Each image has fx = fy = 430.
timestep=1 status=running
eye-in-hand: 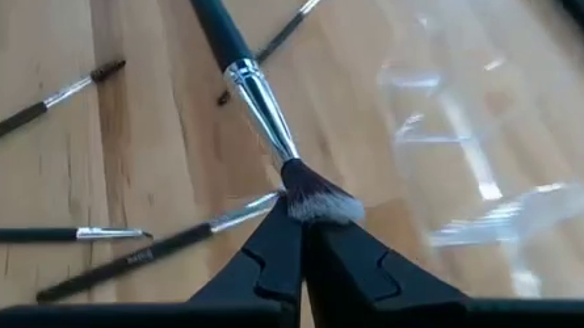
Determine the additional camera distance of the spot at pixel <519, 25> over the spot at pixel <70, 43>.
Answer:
Approximately 124 millimetres.
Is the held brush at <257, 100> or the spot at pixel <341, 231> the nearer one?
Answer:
The spot at pixel <341, 231>.
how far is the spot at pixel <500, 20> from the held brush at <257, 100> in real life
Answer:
Approximately 329 millimetres.
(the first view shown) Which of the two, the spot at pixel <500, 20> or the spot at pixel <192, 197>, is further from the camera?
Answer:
The spot at pixel <500, 20>.
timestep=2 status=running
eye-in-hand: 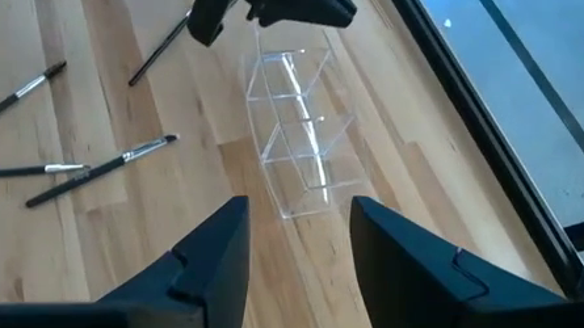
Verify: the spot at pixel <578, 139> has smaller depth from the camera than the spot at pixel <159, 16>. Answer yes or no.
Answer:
No.
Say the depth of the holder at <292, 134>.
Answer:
Approximately 420 millimetres.
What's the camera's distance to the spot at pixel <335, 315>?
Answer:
Approximately 363 millimetres.
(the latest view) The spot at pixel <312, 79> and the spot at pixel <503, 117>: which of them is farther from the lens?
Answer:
The spot at pixel <503, 117>.
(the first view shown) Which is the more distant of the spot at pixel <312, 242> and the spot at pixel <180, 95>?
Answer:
The spot at pixel <180, 95>.
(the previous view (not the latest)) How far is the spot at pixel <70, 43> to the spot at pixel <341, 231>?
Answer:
Approximately 238 millimetres.
